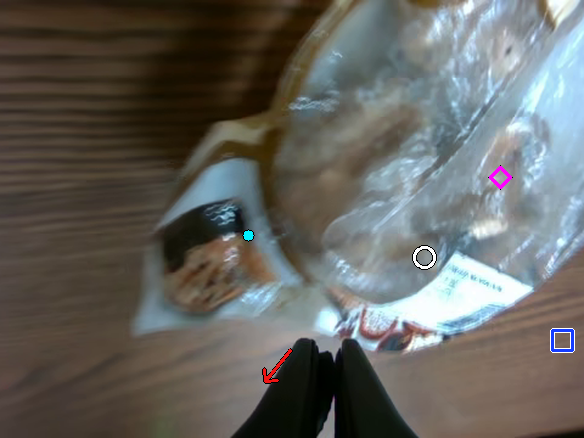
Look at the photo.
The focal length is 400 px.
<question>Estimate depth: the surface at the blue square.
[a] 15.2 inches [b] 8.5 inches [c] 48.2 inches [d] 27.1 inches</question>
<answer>b</answer>
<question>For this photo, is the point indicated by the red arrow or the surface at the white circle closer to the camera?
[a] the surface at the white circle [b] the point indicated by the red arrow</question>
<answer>a</answer>
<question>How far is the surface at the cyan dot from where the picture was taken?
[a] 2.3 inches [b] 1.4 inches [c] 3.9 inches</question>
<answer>c</answer>
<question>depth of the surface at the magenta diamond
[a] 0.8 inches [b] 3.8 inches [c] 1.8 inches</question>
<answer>b</answer>
